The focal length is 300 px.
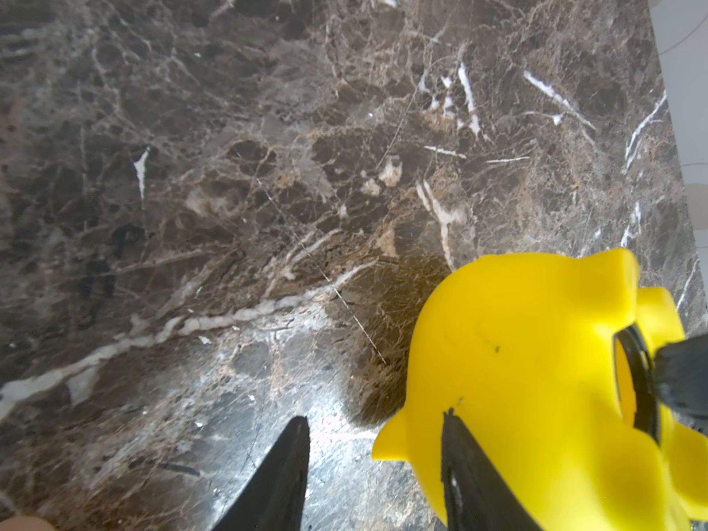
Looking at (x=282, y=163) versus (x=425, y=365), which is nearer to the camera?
(x=425, y=365)

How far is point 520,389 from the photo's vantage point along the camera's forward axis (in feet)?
0.280

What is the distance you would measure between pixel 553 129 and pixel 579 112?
0.033 m

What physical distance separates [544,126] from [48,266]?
0.275 m

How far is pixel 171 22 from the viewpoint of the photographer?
0.123m

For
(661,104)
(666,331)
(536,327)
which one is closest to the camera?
(536,327)

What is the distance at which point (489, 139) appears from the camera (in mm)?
184

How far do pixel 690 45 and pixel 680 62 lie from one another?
0.014m

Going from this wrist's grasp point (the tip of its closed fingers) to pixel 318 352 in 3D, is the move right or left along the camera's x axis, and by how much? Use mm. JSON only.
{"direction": "left", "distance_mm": 24}

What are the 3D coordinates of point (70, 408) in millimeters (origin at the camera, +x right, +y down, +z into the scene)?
(-104, 49, 117)

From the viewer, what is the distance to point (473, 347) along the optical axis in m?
0.100

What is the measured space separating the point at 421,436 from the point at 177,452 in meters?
0.102

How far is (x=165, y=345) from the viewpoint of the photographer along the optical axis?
127 millimetres

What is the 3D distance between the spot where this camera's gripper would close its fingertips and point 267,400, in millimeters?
67

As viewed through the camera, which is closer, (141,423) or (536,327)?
(536,327)

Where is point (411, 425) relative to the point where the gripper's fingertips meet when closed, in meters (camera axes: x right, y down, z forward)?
(0.016, 0.008, 0.019)

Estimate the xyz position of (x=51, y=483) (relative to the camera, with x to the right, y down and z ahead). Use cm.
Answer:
(-10.9, 7.4, 11.6)

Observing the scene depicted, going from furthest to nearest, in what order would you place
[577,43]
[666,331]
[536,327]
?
[577,43] > [666,331] > [536,327]

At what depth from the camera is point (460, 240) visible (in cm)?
17.9

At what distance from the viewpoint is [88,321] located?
0.387 ft

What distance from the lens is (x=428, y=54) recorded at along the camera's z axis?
0.165 metres

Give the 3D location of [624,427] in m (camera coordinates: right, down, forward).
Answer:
(0.071, 0.040, 0.073)

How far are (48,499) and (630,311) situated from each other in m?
0.203

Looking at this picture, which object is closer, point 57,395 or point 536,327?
point 536,327

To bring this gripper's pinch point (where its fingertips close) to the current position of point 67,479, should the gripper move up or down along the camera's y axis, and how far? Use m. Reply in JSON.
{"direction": "down", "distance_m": 0.024}

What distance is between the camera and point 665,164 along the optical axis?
0.864ft

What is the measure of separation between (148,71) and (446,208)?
0.150 meters
